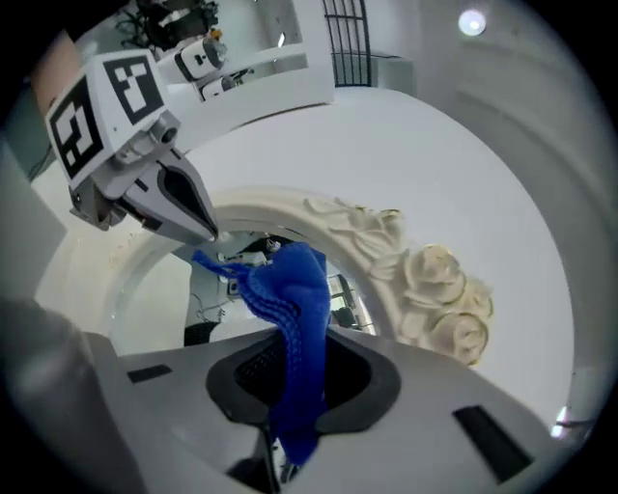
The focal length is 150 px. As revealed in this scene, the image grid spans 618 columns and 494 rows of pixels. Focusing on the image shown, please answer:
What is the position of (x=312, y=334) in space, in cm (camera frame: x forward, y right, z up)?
(7.9, 0.1, -5.0)

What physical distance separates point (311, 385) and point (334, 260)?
11.5 cm

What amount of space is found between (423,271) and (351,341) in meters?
0.070

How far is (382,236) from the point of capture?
116 millimetres

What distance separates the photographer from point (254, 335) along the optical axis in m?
0.082

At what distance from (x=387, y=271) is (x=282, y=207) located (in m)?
0.135

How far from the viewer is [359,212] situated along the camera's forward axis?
130 mm

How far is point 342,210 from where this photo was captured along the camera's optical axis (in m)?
0.145

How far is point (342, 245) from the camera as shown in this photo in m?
0.134

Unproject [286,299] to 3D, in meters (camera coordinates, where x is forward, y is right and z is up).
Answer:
(0.091, -0.016, -0.032)

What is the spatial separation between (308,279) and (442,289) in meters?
0.092

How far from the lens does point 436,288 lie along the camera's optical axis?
0.259 feet

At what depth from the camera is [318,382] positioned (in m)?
0.070

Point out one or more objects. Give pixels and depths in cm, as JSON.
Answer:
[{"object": "cloth", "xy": [295, 317], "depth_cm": 8.4}, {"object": "roses", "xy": [435, 288], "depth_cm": 7.9}]

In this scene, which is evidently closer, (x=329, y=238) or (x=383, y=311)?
(x=383, y=311)

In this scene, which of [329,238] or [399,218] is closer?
[399,218]

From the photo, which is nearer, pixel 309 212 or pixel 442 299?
pixel 442 299

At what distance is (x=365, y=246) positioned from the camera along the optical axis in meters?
0.121
